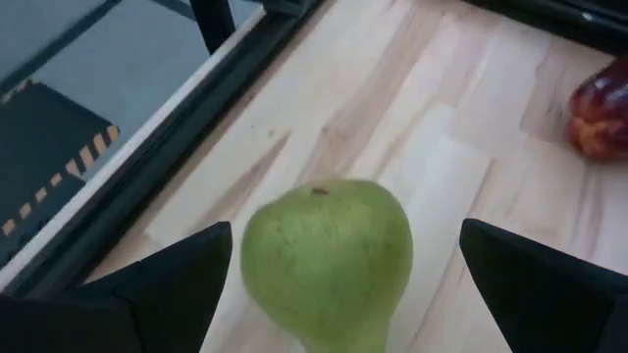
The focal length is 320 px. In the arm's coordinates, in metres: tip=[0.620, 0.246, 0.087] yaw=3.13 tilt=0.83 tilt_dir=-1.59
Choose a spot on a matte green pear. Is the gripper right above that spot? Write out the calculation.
Matte green pear: pixel (328, 240)
Spot straight below the gripper: (344, 239)
Offset right in the picture: about -0.006 m
Offset up in the picture: about -0.001 m
Picture right, in the arm's axes = (cos(yaw), sin(yaw)) = (cos(3.13), sin(3.13)) = (-1.000, 0.012)
Picture up, in the arm's axes = (-sin(yaw), cos(yaw)) = (-0.012, -1.000)
Move = offset right * picture right + offset up * picture up = -0.006 * (-1.000, 0.012) + (-0.001) * (-0.012, -1.000) = (0.006, 0.001) m
Goal = tip + move = (0.620, 0.246) + (0.006, 0.001) = (0.626, 0.247) m
Distance to move = sqrt(0.006^2 + 0.001^2) = 0.006 m
Lined up (within 0.02 m)? 0.006 < 0.02, so yes
